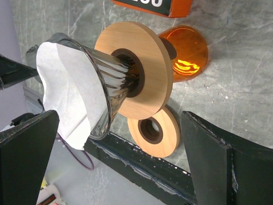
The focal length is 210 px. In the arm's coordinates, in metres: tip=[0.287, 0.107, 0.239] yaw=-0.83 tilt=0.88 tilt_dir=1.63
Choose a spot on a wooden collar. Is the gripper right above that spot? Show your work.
Wooden collar: at (151, 69)
Where the gripper would land: (234, 59)
Error right in the picture ≈ -0.039 m
Error up in the picture ≈ 0.007 m, after correcting for the viewing angle (in raw pixels, the point is below the landing spot)
Picture right, in the arm's axes = (cos(yaw), sin(yaw)) = (cos(-0.83), sin(-0.83)) = (0.675, -0.738)
Picture up, in the arm's axes = (-sin(yaw), cos(yaw)) = (0.738, 0.675)
Move = error right * picture right + error up * picture up = -0.039 * (0.675, -0.738) + 0.007 * (0.738, 0.675) = (-0.021, 0.034) m
Target = tip + move = (0.287, 0.107) + (-0.021, 0.034) = (0.266, 0.141) m
Distance to move = sqrt((-0.021)^2 + 0.034^2) = 0.040 m
Lined up (within 0.02 m)? 0.040 >= 0.02, so no
